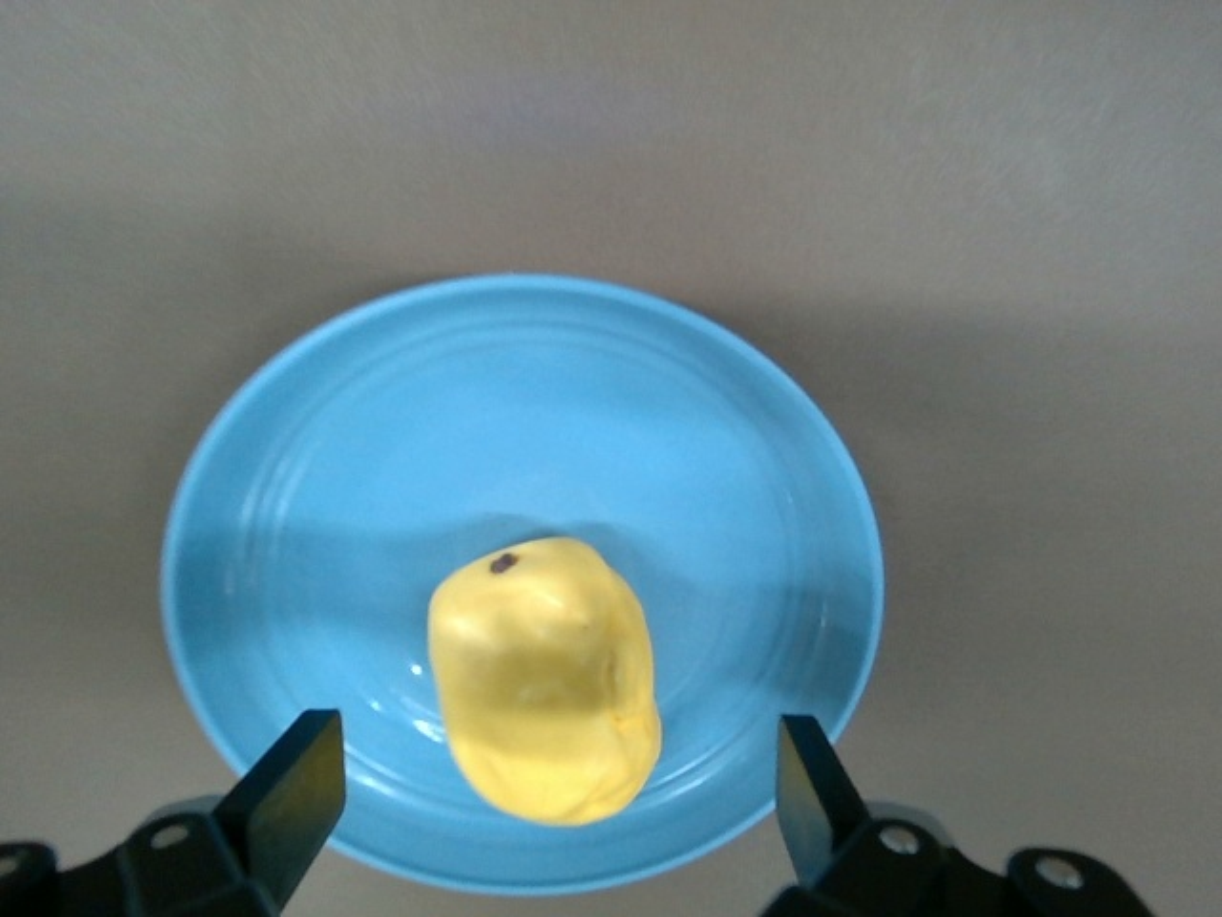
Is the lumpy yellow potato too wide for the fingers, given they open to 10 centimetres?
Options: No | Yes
No
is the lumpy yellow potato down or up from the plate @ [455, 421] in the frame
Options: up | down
down
